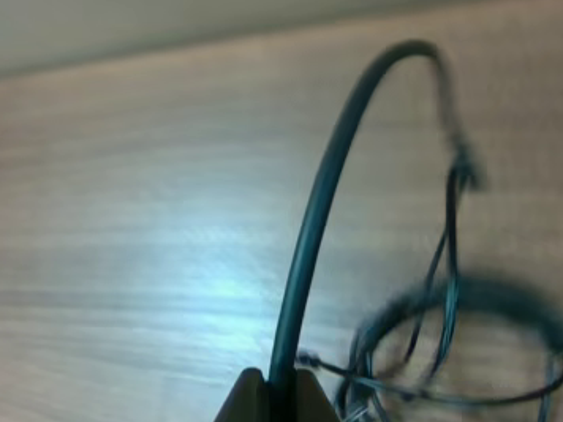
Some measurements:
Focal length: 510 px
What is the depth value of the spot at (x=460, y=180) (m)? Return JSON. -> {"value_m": 0.324}
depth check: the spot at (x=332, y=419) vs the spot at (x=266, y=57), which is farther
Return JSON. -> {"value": "spot at (x=266, y=57)"}
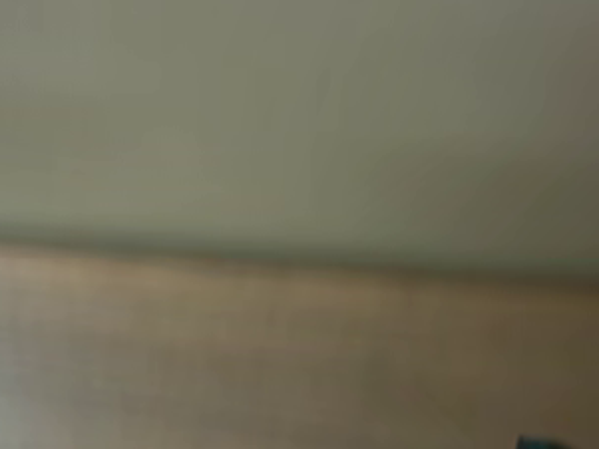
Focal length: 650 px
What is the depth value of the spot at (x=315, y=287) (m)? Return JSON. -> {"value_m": 0.441}
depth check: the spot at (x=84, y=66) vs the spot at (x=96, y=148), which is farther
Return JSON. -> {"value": "spot at (x=96, y=148)"}
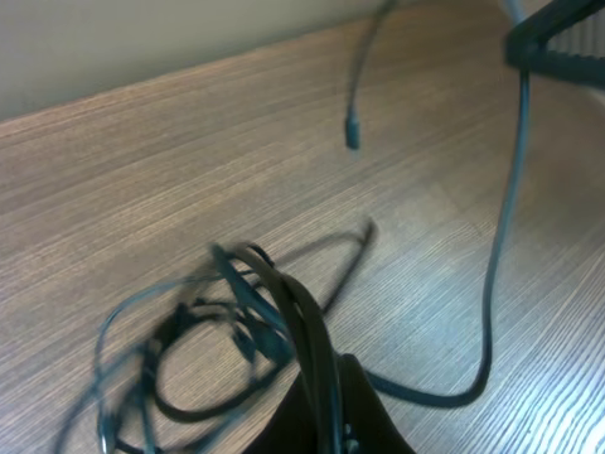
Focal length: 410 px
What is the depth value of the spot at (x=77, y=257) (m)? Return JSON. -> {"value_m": 0.370}
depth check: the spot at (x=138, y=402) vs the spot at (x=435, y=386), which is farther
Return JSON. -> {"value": "spot at (x=435, y=386)"}
